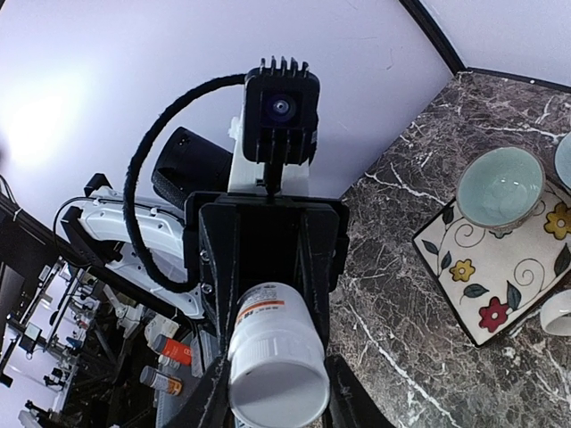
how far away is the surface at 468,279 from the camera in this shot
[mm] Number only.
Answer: 326
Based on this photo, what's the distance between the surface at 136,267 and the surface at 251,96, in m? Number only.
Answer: 0.383
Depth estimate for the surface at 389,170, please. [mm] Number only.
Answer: 598
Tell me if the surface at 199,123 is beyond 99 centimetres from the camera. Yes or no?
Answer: No.
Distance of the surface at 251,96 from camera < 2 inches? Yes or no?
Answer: No.
